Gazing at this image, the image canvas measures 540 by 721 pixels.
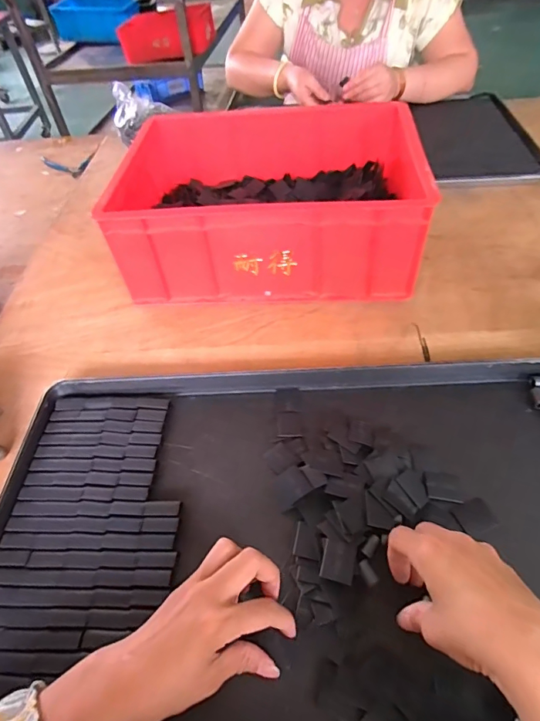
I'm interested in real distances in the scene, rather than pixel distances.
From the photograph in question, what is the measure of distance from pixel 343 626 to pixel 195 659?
118 mm

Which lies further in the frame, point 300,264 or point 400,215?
point 300,264

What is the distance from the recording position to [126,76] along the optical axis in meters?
2.04

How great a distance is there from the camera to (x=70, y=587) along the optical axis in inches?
14.46

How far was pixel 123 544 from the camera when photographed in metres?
0.39

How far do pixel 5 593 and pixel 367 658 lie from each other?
29.9 cm

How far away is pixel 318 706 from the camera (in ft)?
1.01

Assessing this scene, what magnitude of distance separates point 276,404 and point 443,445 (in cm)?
18.0

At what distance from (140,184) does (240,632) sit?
1.873 feet

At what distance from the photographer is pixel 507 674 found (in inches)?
9.37

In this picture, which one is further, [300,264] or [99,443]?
[300,264]

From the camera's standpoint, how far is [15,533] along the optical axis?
40.1cm

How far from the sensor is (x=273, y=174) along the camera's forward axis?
0.74 meters

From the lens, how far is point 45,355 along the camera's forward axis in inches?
22.59

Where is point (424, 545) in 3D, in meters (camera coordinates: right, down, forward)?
(0.109, 0.130, 0.308)

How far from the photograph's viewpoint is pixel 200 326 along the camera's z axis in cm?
58.7

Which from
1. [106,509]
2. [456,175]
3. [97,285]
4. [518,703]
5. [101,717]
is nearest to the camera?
[518,703]

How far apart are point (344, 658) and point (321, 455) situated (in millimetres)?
164

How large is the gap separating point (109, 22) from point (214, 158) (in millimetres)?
2180

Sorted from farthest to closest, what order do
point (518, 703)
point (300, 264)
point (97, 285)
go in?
point (97, 285)
point (300, 264)
point (518, 703)

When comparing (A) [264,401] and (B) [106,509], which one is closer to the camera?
(B) [106,509]

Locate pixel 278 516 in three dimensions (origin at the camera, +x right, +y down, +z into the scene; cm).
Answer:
(0.7, 14.4, 40.4)

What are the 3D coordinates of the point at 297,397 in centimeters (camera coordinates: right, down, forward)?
(3.1, 4.2, 49.5)
